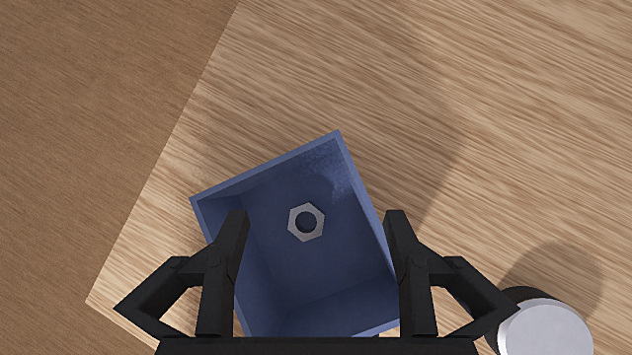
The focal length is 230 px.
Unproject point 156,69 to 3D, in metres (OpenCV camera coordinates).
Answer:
(-0.800, -0.542, 1.151)

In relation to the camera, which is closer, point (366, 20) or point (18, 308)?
point (366, 20)

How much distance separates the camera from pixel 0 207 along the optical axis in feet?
4.05

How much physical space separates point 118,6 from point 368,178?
65.16 inches

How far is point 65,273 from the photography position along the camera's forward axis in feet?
3.92

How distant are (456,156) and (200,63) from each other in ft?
4.11

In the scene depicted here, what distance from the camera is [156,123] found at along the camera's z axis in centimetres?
114.9

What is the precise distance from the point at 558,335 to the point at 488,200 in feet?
0.44

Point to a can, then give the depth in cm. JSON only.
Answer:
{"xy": [540, 326], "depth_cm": 21.9}

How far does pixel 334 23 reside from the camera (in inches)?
10.81

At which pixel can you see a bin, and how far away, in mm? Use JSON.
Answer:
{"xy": [315, 270], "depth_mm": 272}

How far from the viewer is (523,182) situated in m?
0.25

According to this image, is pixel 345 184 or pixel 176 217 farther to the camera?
pixel 176 217

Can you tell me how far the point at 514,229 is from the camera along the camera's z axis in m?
0.25

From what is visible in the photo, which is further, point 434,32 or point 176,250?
point 176,250

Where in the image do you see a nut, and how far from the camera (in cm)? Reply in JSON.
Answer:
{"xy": [299, 229], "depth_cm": 25.9}

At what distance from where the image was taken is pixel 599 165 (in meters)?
0.25

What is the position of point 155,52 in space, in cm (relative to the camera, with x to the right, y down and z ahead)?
(-80.5, -62.7, 115.2)

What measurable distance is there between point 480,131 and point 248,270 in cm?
29.3

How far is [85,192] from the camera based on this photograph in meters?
1.19
